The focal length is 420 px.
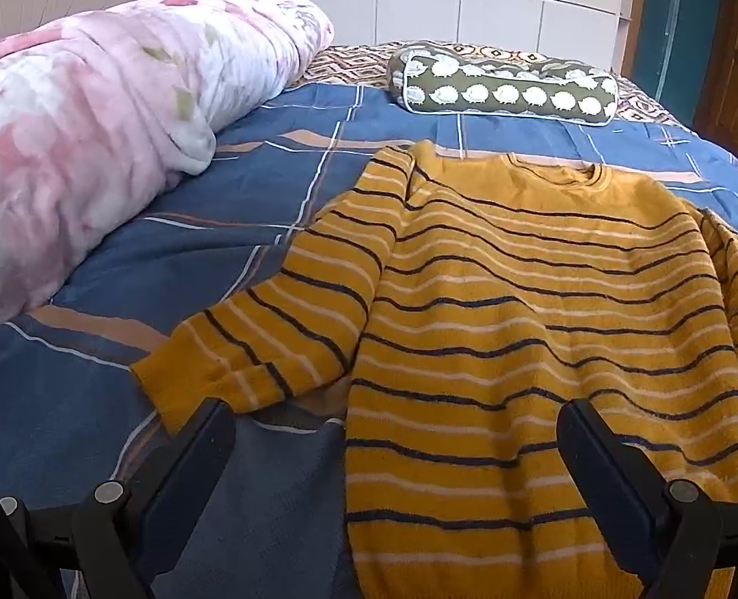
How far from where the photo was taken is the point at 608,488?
0.07m

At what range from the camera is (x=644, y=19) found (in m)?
1.99

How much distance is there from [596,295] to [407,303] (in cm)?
15.8

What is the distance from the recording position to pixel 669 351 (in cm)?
25.4

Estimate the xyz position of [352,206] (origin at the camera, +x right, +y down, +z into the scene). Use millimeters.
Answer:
(-16, -86, 380)

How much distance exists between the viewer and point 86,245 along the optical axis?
344 millimetres

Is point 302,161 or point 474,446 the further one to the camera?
point 302,161

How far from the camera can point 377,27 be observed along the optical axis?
1819mm

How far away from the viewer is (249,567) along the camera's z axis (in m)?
0.17

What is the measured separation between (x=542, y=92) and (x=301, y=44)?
49.0 centimetres

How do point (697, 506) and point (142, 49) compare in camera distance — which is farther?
point (142, 49)

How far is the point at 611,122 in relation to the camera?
0.65m

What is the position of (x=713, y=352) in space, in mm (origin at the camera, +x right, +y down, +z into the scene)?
(240, 40, 221)

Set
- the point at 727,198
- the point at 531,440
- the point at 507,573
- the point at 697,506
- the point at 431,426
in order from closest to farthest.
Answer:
the point at 697,506
the point at 507,573
the point at 531,440
the point at 431,426
the point at 727,198

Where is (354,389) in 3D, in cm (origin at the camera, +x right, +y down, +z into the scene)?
(-0.9, 5.3, 24.6)

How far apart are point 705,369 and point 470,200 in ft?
0.91

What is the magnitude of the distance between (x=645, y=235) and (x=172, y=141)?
522 mm

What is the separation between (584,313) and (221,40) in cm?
55.7

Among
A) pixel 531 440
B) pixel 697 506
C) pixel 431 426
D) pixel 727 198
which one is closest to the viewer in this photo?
pixel 697 506

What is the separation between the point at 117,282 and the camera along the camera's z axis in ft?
1.09

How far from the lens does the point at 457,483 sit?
202 mm

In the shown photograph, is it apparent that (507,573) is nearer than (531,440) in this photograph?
Yes

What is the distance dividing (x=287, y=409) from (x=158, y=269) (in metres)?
0.20
